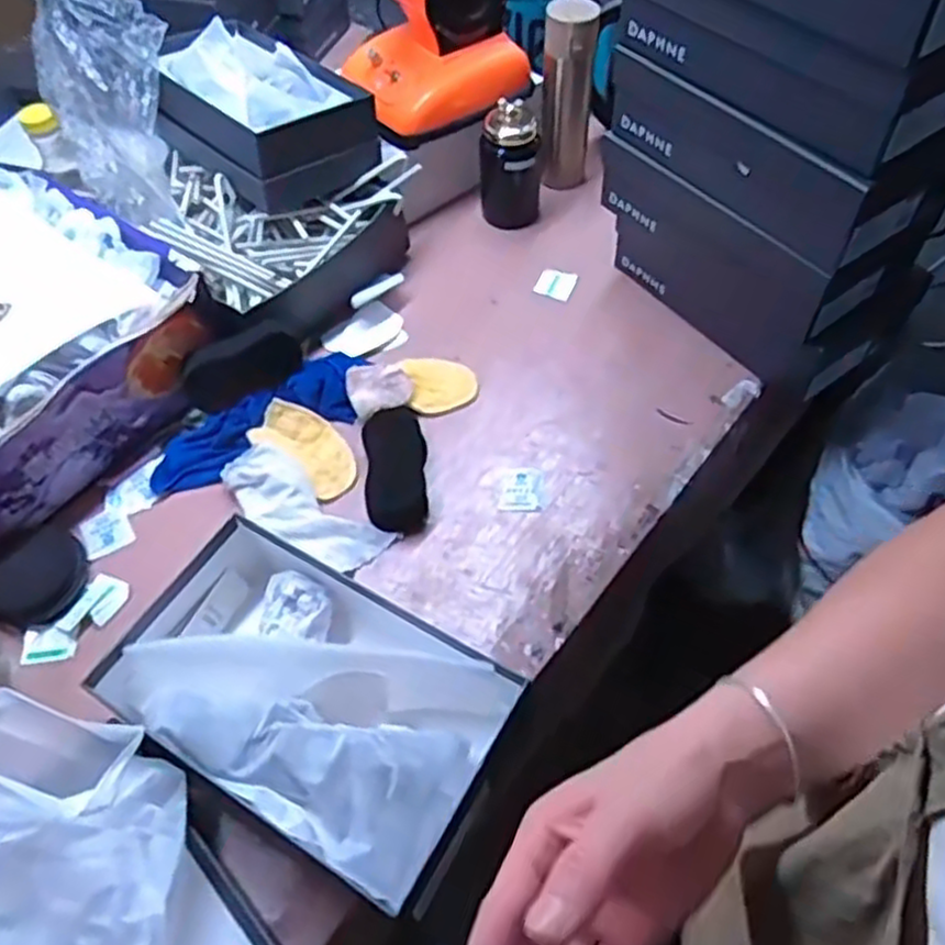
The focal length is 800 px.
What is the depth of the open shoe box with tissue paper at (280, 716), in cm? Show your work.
Endpoints: (159, 601), (464, 804)
Physical size ≈ 29.4 cm
Size in the image = √((464 - 159)² + (804 - 601)²) = 366 px
Depth = focal length × physical size / size in the image = 800 × 29.4 / 366 = 64.3 cm
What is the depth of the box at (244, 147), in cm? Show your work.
Endpoints: (161, 57), (368, 172)
Physical size ≈ 28.1 cm
Size in the image = √((368 - 161)² + (172 - 57)²) = 237 px
Depth = focal length × physical size / size in the image = 800 × 28.1 / 237 = 94.9 cm
